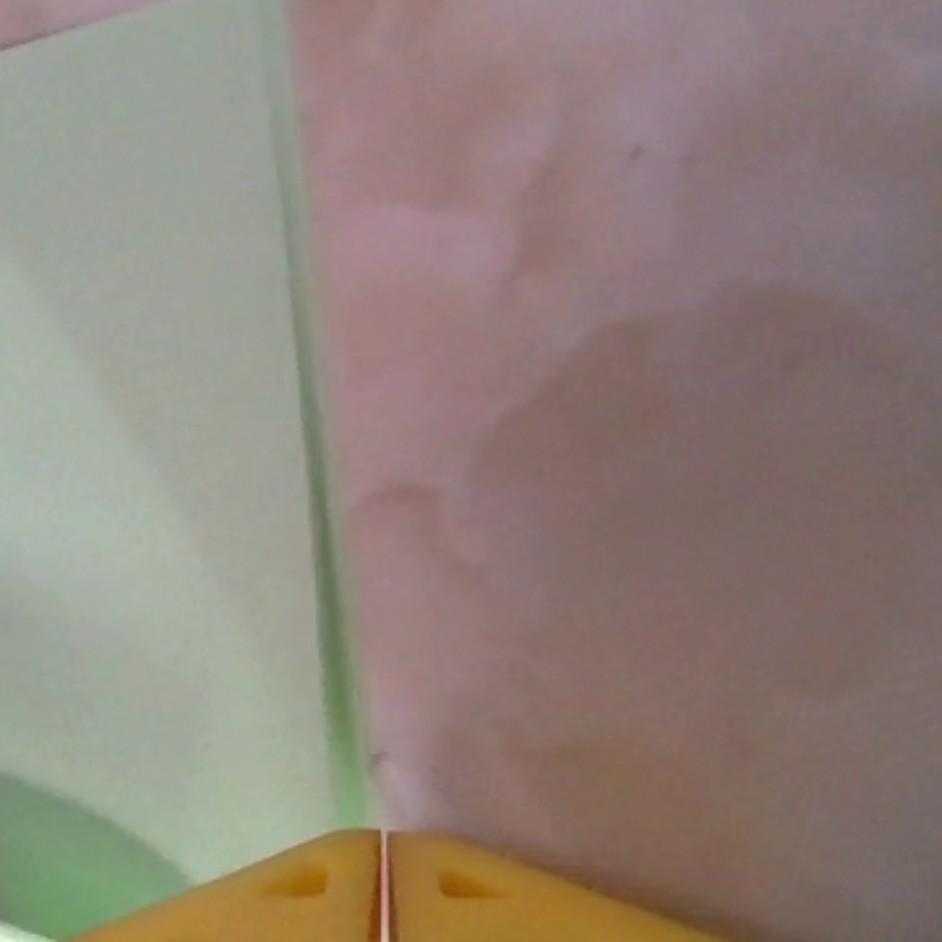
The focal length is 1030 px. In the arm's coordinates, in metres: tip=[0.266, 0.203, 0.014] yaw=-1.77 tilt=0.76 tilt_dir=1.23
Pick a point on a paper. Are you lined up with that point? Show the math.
Paper: at (58, 223)
Where the gripper would land if lowered straight down: (417, 860)
Error right in the picture ≈ -0.049 m
Error up in the picture ≈ 0.054 m
Picture right, in the arm's axes = (cos(yaw), sin(yaw)) = (cos(-1.77), sin(-1.77)) = (-0.198, -0.980)
Picture up, in the arm's axes = (-sin(yaw), cos(yaw)) = (0.980, -0.198)
Move = error right × picture right + error up × picture up = -0.049 × (-0.198, -0.980) + 0.054 × (0.980, -0.198) = (0.063, 0.037) m
New position = tip + move = (0.266, 0.203) + (0.063, 0.037) = (0.329, 0.240) m
Length of the move = √(0.063² + 0.037²) = 0.073 m
Lined up (within 0.02 m)? 0.073 ≥ 0.02, so no
